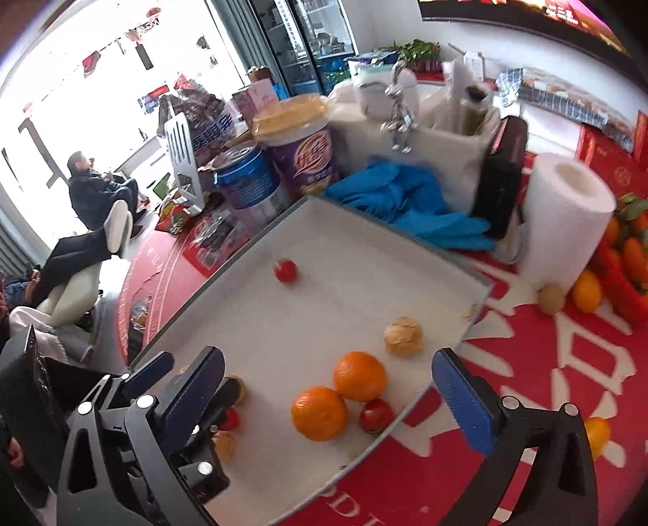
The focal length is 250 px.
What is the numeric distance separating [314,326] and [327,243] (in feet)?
0.29

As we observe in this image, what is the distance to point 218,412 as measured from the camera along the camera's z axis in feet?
0.39

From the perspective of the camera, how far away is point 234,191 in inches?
8.64

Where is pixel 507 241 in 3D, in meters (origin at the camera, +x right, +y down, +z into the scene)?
(0.172, -0.033, 0.190)

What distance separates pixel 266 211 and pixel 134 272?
0.54 metres

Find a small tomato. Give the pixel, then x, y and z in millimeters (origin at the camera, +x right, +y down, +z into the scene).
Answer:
[374, 412], at (30, 84, 136)

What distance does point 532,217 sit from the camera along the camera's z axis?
13.8 centimetres

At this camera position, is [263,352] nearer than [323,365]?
No

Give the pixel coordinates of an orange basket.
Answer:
[632, 259]

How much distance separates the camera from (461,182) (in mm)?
184

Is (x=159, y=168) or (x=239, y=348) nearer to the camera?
(x=239, y=348)

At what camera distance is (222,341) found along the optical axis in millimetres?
220

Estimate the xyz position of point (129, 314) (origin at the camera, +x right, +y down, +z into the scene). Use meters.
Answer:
(-0.434, 0.086, 0.423)

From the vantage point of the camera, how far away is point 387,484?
120 mm

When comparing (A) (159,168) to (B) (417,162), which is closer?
(B) (417,162)

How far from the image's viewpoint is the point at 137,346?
1.143 ft

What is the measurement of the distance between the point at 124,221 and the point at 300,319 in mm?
1328

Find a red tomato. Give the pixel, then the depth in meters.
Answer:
[286,270], 0.232 meters

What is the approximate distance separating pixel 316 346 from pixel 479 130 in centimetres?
22.5

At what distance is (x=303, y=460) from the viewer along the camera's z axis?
5.59 inches
